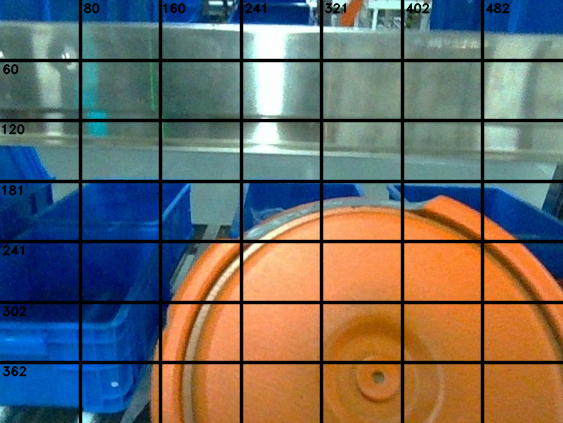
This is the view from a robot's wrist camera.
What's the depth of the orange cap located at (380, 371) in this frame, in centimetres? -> Judging by eye, the orange cap located at (380, 371) is 7.7 centimetres from the camera.
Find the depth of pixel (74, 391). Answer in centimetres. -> Pixel (74, 391) has a depth from the camera of 70.7 centimetres.
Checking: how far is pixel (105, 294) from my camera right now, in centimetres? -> The distance from the camera to pixel (105, 294) is 106.0 centimetres.
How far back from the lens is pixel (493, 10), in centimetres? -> In camera coordinates, pixel (493, 10) has a depth of 79.3 centimetres.
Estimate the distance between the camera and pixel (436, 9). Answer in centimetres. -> The distance from the camera to pixel (436, 9) is 114.2 centimetres.
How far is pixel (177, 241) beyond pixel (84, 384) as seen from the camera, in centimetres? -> Relative to pixel (84, 384), pixel (177, 241) is further back by 52.5 centimetres.
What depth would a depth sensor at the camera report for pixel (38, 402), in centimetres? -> The z-distance from the camera to pixel (38, 402) is 71.2 centimetres.
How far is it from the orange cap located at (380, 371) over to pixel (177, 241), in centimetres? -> The vector from the orange cap located at (380, 371) to pixel (177, 241) has a length of 118.4 centimetres.
